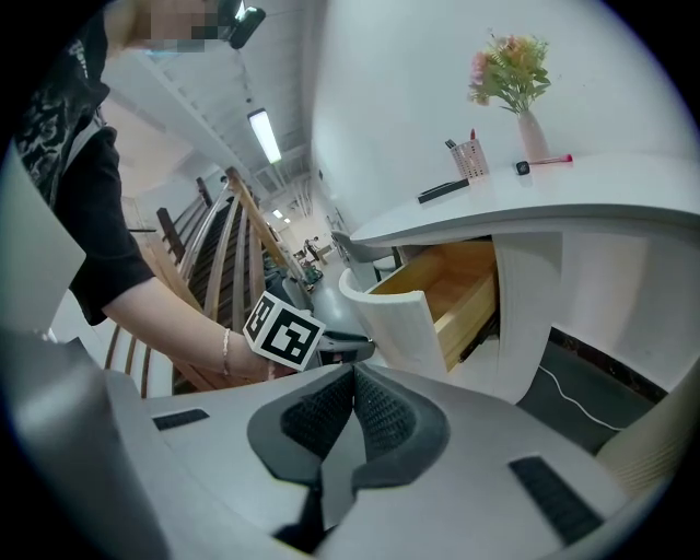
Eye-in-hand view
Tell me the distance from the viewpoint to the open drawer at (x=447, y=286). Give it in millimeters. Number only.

412

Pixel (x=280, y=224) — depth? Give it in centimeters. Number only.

385.6

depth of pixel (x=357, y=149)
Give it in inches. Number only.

50.1

